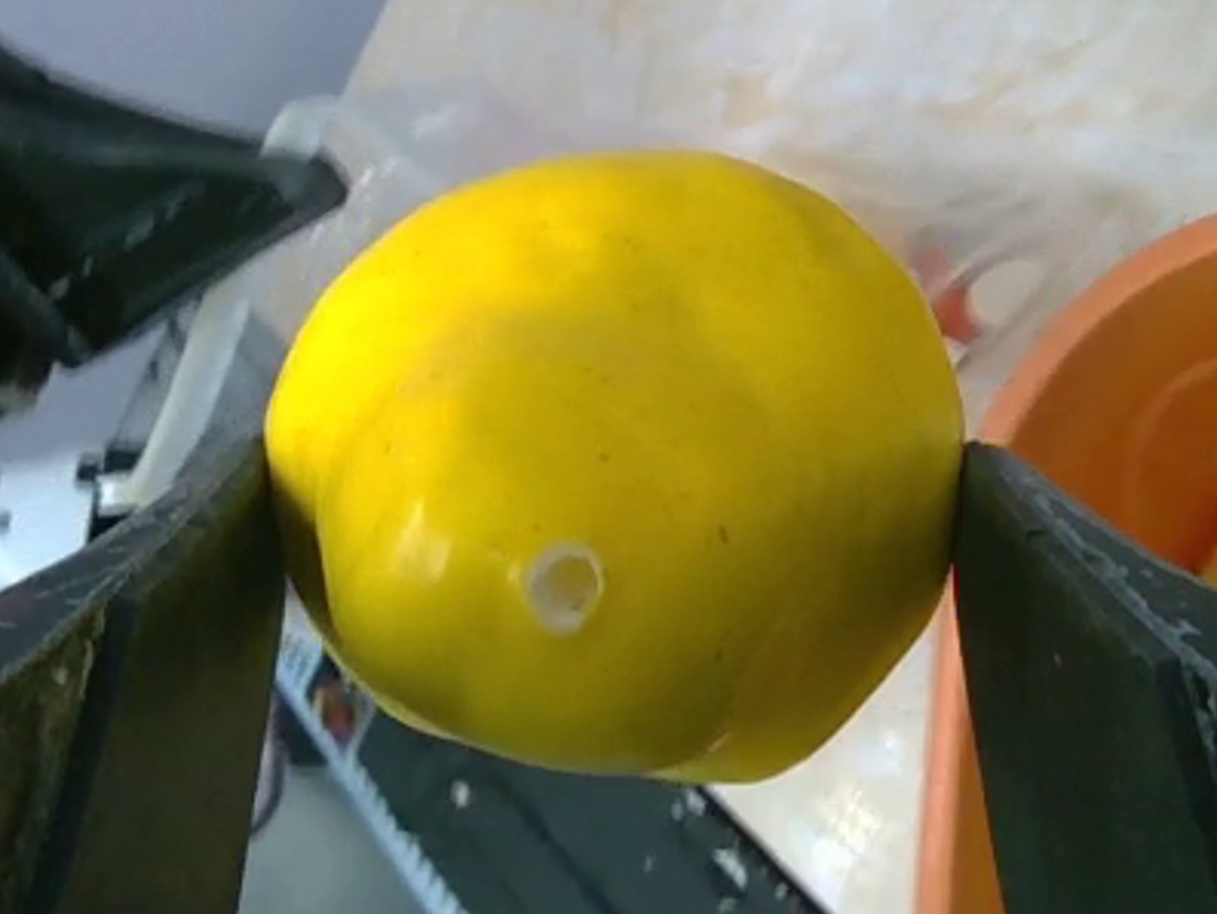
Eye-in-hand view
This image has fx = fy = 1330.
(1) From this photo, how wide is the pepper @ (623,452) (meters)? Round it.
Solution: 0.07 m, roughly.
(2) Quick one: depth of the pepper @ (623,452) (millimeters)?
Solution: The depth is 113 mm.
